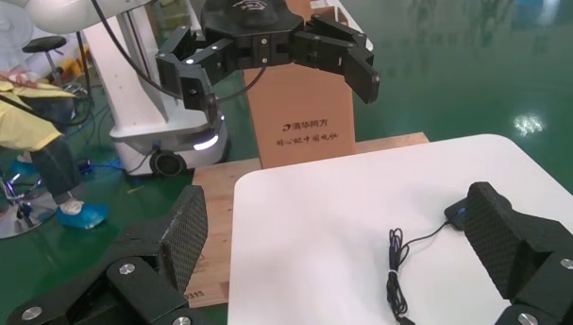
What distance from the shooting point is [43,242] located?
7.082 ft

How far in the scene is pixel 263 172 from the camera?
83.0 centimetres

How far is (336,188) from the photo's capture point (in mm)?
759

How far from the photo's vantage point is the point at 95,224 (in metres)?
2.216

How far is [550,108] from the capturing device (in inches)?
89.13

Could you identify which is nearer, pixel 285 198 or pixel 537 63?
pixel 285 198

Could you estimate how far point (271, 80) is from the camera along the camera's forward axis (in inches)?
58.08

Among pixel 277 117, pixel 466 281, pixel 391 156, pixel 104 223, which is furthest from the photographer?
pixel 104 223

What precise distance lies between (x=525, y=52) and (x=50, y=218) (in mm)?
3248

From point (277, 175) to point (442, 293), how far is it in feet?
1.274

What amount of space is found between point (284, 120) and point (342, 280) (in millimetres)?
1042

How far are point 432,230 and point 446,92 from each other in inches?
83.58

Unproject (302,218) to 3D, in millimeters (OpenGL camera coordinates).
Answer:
(28, -96, -699)

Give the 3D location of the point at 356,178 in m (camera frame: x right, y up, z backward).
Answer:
(0.135, -0.030, -0.784)

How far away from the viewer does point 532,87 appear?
2463 mm

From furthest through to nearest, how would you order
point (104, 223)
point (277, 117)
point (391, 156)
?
point (104, 223) → point (277, 117) → point (391, 156)

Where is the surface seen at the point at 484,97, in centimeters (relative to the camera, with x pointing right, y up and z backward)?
(120.7, 39.3, -243.4)

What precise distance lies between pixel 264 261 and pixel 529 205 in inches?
17.89

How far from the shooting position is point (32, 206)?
2.360m

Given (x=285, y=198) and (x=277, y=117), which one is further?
(x=277, y=117)

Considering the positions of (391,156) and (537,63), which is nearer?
(391,156)

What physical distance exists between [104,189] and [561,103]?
273.4 centimetres

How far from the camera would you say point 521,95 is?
94.44 inches
